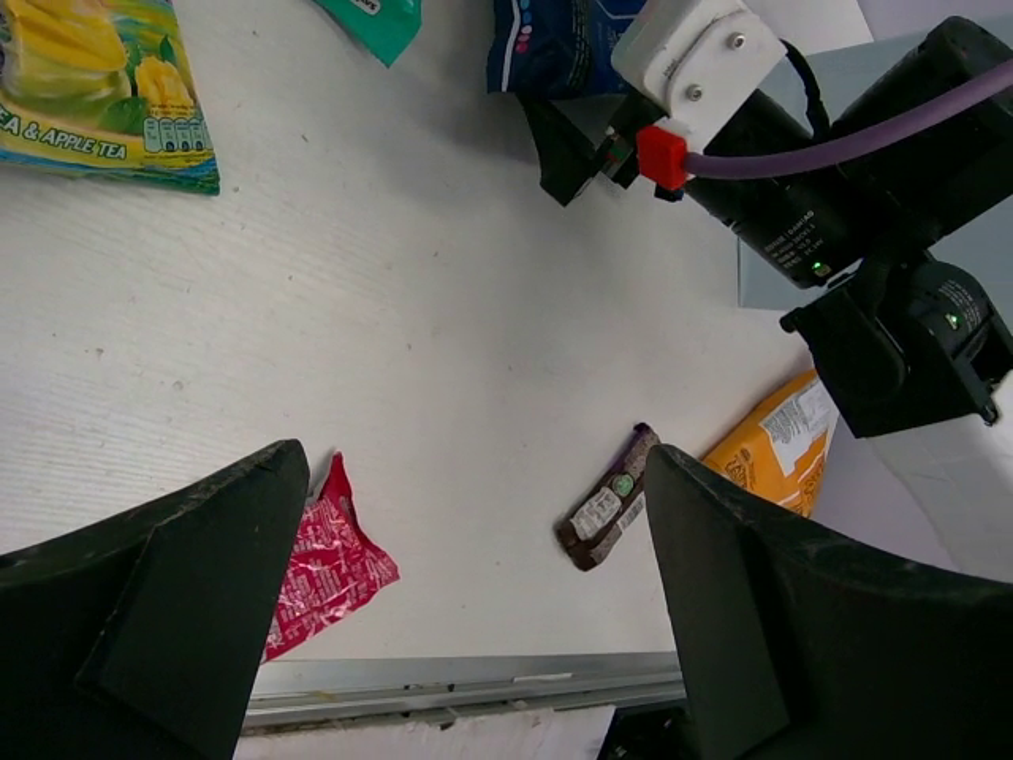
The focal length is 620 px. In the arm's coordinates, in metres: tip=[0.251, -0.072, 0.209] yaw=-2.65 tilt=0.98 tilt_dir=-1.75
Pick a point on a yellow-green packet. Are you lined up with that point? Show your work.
Yellow-green packet: pixel (97, 79)
Spot straight below the gripper: (205, 367)
Gap right in the picture ≈ -0.043 m
Gap up in the picture ≈ 0.107 m
Picture right, in the arm's axes = (cos(yaw), sin(yaw)) = (cos(-2.65), sin(-2.65)) = (-0.882, -0.472)
Picture up, in the arm's axes = (-sin(yaw), cos(yaw)) = (0.472, -0.882)
Move = gap right * picture right + gap up * picture up = -0.043 * (-0.882, -0.472) + 0.107 * (0.472, -0.882) = (0.088, -0.074) m
Goal = tip + move = (0.251, -0.072) + (0.088, -0.074) = (0.339, -0.146) m
Length of the move = sqrt(0.088^2 + (-0.074)^2) = 0.115 m
Lined up (within 0.02 m)? 0.115 >= 0.02, so no
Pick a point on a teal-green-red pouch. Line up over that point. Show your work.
Teal-green-red pouch: pixel (377, 32)
Spot straight below the gripper: (205, 367)
Gap right in the picture ≈ 0.080 m
Gap up in the picture ≈ 0.157 m
Picture right, in the arm's axes = (cos(yaw), sin(yaw)) = (cos(-2.65), sin(-2.65)) = (-0.882, -0.472)
Picture up, in the arm's axes = (-sin(yaw), cos(yaw)) = (0.472, -0.882)
Move = gap right * picture right + gap up * picture up = 0.080 * (-0.882, -0.472) + 0.157 * (0.472, -0.882) = (0.004, -0.176) m
Goal = tip + move = (0.251, -0.072) + (0.004, -0.176) = (0.255, -0.248) m
Length of the move = sqrt(0.004^2 + (-0.176)^2) = 0.176 m
Already lined up (within 0.02 m)? 0.176 >= 0.02, so no
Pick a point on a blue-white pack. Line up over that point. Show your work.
Blue-white pack: pixel (554, 46)
Spot straight below the gripper: (205, 367)
Gap right in the picture ≈ 0.167 m
Gap up in the picture ≈ 0.161 m
Picture right, in the arm's axes = (cos(yaw), sin(yaw)) = (cos(-2.65), sin(-2.65)) = (-0.882, -0.472)
Picture up, in the arm's axes = (-sin(yaw), cos(yaw)) = (0.472, -0.882)
Move = gap right * picture right + gap up * picture up = 0.167 * (-0.882, -0.472) + 0.161 * (0.472, -0.882) = (-0.071, -0.221) m
Goal = tip + move = (0.251, -0.072) + (-0.071, -0.221) = (0.180, -0.293) m
Length of the move = sqrt((-0.071)^2 + (-0.221)^2) = 0.232 m
Already lined up (within 0.02 m)? 0.232 >= 0.02, so no
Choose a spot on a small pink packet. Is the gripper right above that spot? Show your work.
Small pink packet: pixel (339, 569)
Spot straight below the gripper: (205, 367)
Gap right in the picture ≈ 0.052 m
Gap up in the picture ≈ -0.110 m
Picture right, in the arm's axes = (cos(yaw), sin(yaw)) = (cos(-2.65), sin(-2.65)) = (-0.882, -0.472)
Picture up, in the arm's axes = (-sin(yaw), cos(yaw)) = (0.472, -0.882)
Move = gap right * picture right + gap up * picture up = 0.052 * (-0.882, -0.472) + (-0.110) * (0.472, -0.882) = (-0.098, 0.072) m
Goal = tip + move = (0.251, -0.072) + (-0.098, 0.072) = (0.153, 0.000) m
Length of the move = sqrt((-0.098)^2 + 0.072^2) = 0.122 m
Lined up (within 0.02 m)? 0.122 >= 0.02, so no
